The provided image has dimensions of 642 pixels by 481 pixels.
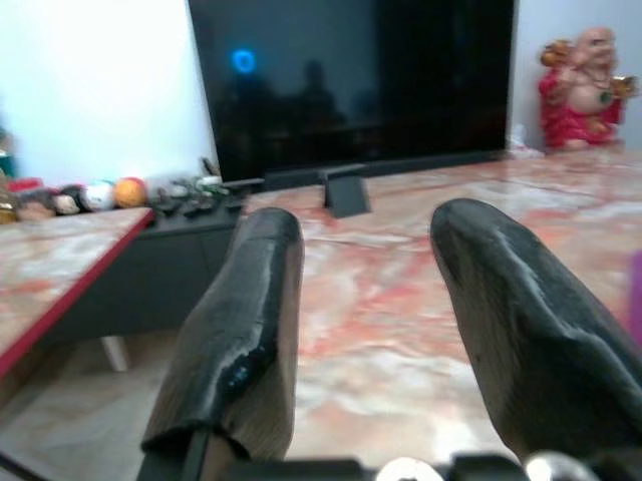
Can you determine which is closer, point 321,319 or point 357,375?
point 357,375

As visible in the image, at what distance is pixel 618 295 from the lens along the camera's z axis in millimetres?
379

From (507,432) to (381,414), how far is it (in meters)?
0.22

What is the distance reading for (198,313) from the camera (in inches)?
2.70

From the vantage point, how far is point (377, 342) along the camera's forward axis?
1.162 ft

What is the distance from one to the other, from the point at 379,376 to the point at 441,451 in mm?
77

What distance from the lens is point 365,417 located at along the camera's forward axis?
0.28 m

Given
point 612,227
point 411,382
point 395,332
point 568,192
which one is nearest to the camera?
point 411,382

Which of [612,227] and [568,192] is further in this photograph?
[568,192]

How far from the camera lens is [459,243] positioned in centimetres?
8.5

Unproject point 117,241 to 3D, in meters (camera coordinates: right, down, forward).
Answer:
(-0.350, 0.015, 0.702)

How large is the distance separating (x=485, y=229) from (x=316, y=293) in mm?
375

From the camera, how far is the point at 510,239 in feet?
0.24

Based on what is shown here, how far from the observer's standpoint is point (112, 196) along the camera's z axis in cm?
145.1

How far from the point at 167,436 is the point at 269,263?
3.1 cm

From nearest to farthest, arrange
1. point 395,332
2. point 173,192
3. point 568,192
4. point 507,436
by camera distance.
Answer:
point 507,436 < point 395,332 < point 568,192 < point 173,192

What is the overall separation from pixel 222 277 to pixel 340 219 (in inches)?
23.45

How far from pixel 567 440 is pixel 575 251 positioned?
1.576 ft

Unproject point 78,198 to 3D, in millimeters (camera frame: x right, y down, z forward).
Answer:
(-858, -120, 1440)

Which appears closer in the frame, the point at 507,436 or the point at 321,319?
the point at 507,436

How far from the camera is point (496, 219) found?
0.08 meters

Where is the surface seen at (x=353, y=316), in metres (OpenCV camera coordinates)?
(0.034, 0.082, 0.395)

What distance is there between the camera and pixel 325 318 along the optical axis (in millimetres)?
398
